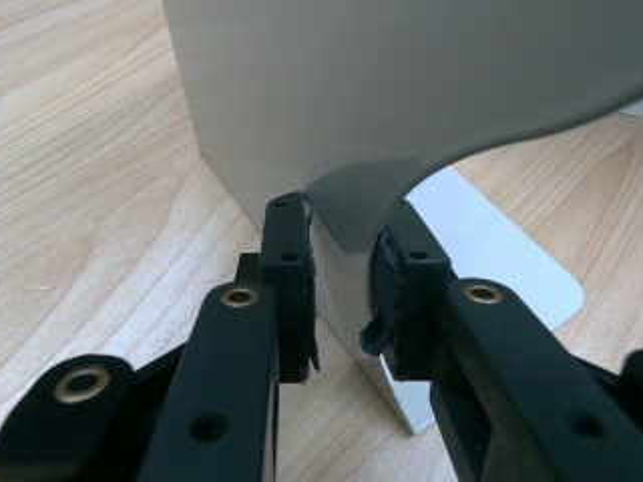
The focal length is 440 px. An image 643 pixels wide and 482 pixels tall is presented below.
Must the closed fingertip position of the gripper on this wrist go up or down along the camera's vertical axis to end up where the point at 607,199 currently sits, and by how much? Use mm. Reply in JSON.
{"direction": "up", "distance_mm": 23}

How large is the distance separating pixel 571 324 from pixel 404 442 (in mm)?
71

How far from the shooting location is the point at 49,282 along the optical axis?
0.472 ft

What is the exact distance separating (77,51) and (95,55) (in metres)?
0.011

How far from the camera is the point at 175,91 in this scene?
205mm

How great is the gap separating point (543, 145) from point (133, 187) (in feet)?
0.582

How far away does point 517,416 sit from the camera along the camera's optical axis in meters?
0.053

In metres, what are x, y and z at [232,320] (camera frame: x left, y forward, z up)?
(0.014, 0.069, -0.013)

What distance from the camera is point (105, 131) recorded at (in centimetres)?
18.7

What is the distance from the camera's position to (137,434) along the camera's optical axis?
6.1 cm

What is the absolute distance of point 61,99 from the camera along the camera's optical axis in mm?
197

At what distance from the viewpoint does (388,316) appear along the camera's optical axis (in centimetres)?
9.0

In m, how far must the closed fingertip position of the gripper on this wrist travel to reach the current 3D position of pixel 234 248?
0.058

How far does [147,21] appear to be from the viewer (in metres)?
0.240

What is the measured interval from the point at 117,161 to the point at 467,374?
0.532ft

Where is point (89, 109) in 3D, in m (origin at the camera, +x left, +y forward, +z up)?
(0.106, 0.194, 0.060)

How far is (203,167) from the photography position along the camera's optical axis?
178mm

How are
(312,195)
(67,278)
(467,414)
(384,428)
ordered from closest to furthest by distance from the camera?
(467,414) < (312,195) < (384,428) < (67,278)

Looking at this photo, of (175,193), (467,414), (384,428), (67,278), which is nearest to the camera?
(467,414)

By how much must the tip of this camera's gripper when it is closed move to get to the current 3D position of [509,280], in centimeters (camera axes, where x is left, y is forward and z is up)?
(-5.9, 4.1, -0.7)

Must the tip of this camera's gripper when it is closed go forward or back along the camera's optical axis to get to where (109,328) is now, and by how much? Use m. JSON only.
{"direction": "forward", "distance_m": 0.023}

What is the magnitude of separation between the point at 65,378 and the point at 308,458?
0.079 metres

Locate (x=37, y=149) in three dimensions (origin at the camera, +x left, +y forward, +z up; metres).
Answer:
(0.120, 0.178, 0.039)

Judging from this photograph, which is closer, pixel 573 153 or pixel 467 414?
pixel 467 414

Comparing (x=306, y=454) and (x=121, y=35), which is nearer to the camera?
(x=306, y=454)

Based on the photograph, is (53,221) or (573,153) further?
(573,153)

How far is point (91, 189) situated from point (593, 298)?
190 mm
